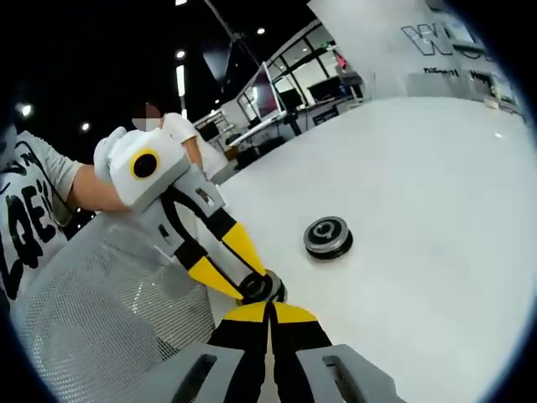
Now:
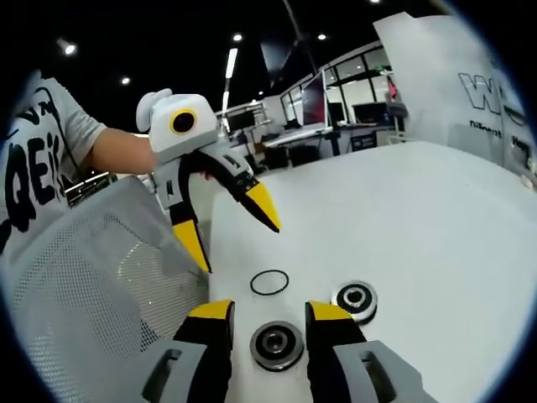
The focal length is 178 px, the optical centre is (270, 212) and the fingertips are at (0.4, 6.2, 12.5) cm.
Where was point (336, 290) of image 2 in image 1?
[305, 229]
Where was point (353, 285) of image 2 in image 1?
[323, 221]
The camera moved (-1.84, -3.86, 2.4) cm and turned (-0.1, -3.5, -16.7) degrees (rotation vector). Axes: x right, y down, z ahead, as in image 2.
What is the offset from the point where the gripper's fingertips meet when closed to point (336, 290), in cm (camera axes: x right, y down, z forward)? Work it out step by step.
Match in image 1: (305, 229)
Lens distortion: too large to triangulate
Estimated depth ≈ 13.7 cm
Right of the camera ≈ 5.7 cm
Down from the camera ≈ 6.8 cm
From the fingertips = (right, down, depth) - fingertips = (5.7, 6.8, 13.7) - (0.4, 6.2, 12.5) = (5.3, 0.6, 1.2) cm
Between the fingers? no
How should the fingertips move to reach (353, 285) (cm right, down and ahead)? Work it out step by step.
Match in image 1: (323, 221)
Lens distortion: too large to triangulate
Estimated depth ≈ 13.1 cm
Right of the camera ≈ 7.1 cm
Down from the camera ≈ 6.3 cm
From the fingertips = (right, down, depth) - fingertips = (7.1, 6.3, 13.1) - (0.4, 6.2, 12.5) = (6.7, 0.1, 0.6) cm
Between the fingers? no
